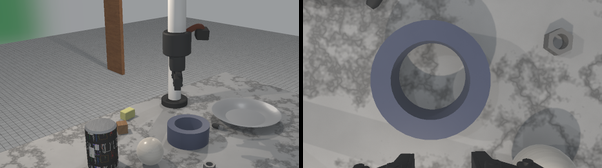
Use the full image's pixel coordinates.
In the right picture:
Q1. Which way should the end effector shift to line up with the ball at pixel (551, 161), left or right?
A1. right

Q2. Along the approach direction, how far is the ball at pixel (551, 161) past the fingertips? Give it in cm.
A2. 10.3 centimeters

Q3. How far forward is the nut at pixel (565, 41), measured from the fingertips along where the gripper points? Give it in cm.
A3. 15.1 centimeters

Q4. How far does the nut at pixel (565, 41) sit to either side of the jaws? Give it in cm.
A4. 13.7 centimeters to the right

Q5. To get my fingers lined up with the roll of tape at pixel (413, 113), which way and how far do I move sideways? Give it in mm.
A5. 27 millimeters to the left

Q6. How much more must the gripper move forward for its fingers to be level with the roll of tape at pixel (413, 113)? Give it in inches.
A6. 4.7 inches

